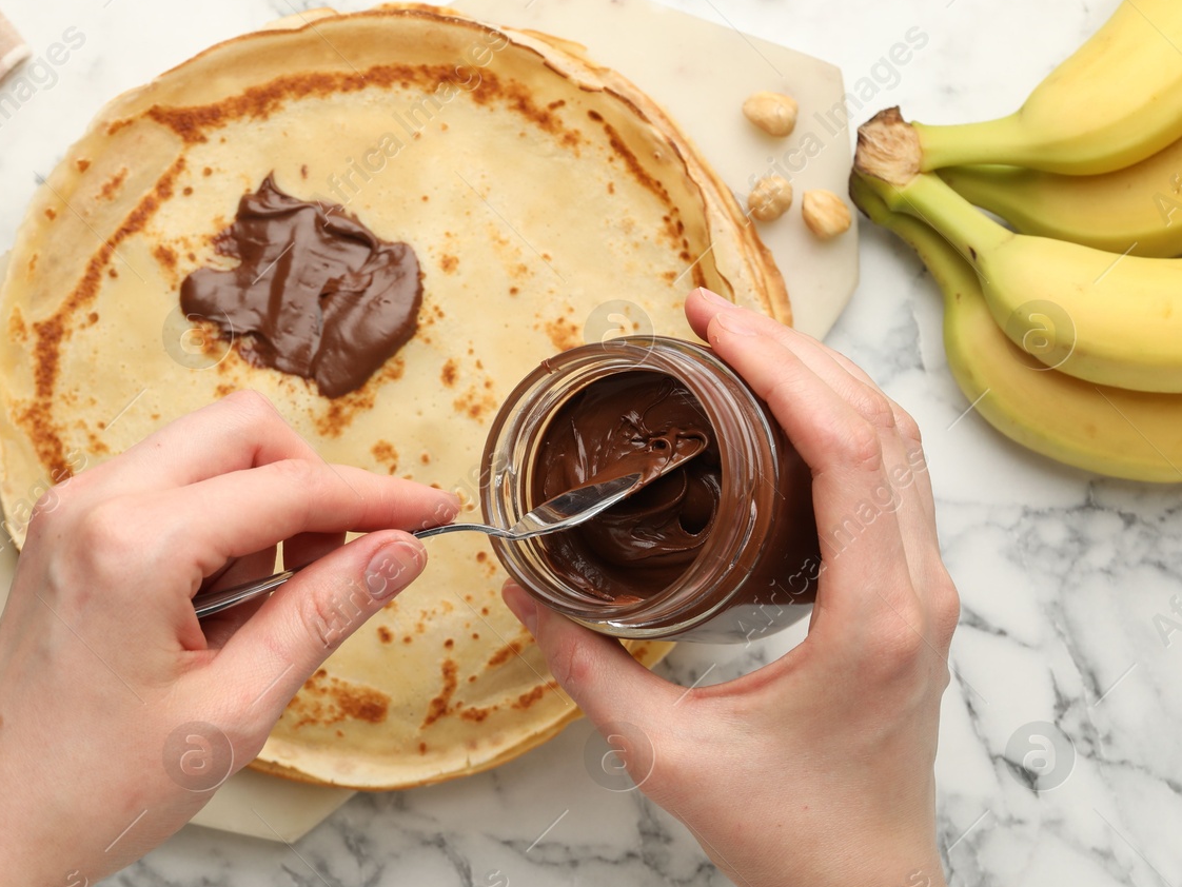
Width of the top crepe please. ~9.9in
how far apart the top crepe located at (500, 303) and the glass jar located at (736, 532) ~6.2in
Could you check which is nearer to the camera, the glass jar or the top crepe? The glass jar
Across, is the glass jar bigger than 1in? Yep
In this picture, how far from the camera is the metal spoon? ~16.2in
